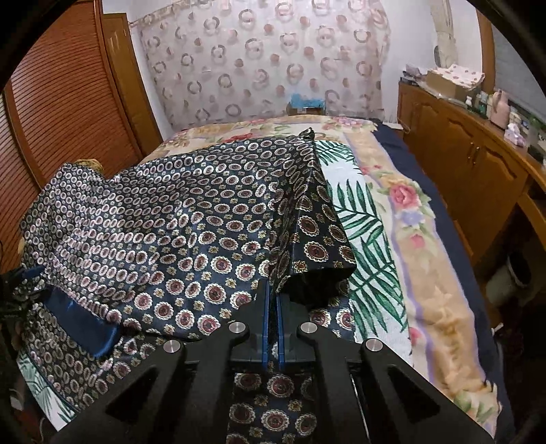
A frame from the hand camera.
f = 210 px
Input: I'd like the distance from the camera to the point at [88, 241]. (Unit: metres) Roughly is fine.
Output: Roughly 0.20 metres from the viewpoint.
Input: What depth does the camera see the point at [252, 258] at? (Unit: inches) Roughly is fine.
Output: The depth is 6 inches.
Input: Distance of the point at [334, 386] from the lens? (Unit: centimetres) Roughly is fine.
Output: The camera is 5 centimetres from the point at [334, 386].
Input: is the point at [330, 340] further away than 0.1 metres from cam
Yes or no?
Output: no
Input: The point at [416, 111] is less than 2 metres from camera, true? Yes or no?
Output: yes
